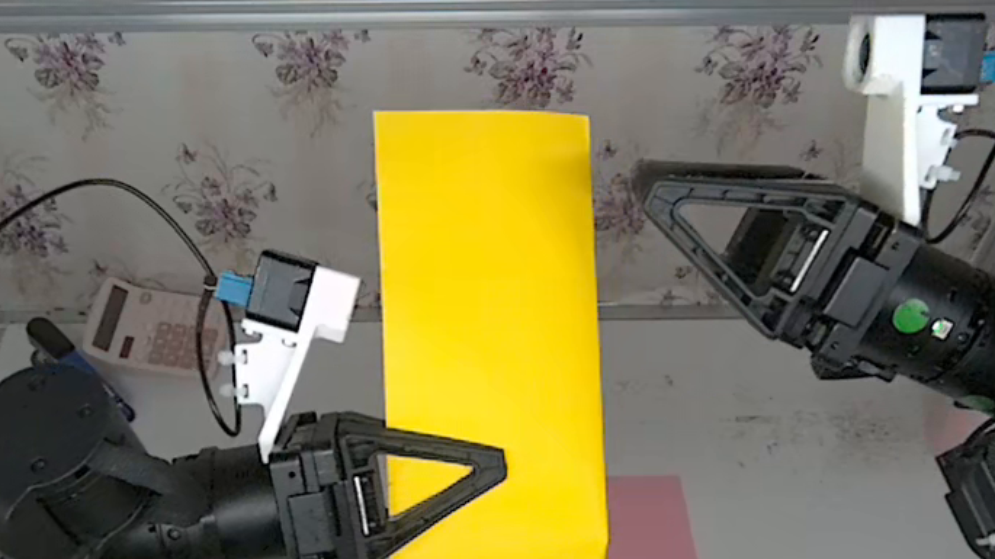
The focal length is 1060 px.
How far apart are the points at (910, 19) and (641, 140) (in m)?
0.716
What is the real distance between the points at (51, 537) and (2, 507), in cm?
3.3
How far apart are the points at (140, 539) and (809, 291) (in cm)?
30.4
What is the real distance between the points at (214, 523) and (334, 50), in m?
0.694
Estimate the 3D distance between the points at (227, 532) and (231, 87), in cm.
70.8
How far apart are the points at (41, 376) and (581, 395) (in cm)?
24.2
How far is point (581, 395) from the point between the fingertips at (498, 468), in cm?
5.4
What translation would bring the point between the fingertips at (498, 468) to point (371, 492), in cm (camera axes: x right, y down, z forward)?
-5.9, 1.1, -1.3
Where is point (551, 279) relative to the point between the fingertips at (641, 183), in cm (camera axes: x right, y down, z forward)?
-3.4, 3.5, 5.1
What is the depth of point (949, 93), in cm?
42.9
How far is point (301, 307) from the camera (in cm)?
46.4
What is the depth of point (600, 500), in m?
0.507
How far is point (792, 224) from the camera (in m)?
0.436
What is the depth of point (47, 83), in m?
1.041
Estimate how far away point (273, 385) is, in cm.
47.1
